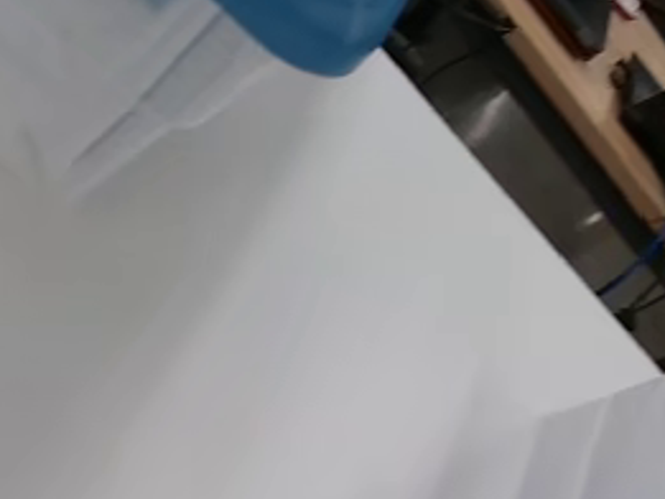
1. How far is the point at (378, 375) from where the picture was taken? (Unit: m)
0.448 m
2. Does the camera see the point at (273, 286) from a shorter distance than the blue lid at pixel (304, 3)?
No
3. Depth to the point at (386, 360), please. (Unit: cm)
45.8 cm
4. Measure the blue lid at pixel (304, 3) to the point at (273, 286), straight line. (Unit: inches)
10.0 in
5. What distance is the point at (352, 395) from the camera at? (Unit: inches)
16.8 in
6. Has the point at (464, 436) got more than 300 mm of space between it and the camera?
Yes
